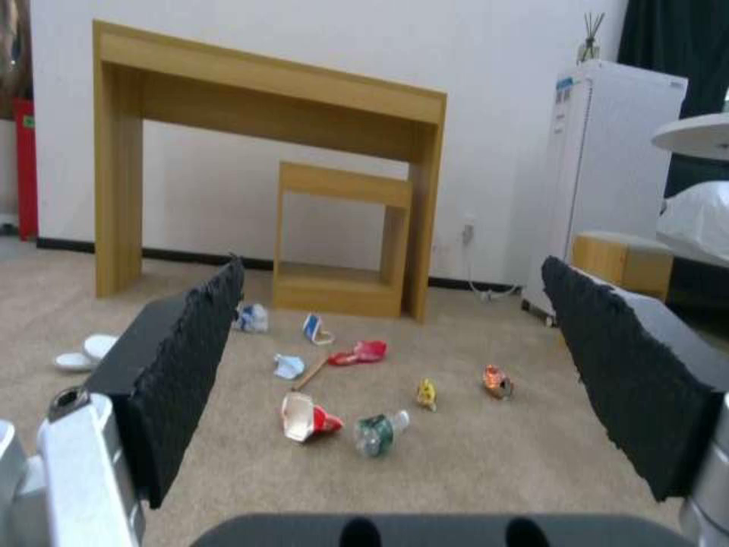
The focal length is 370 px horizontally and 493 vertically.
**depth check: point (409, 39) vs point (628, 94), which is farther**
Probably point (409, 39).

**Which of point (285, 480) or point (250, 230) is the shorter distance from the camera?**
It's point (285, 480).

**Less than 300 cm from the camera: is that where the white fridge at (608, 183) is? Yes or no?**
Yes.

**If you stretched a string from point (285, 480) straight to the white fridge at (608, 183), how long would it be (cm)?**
roughly 189 cm

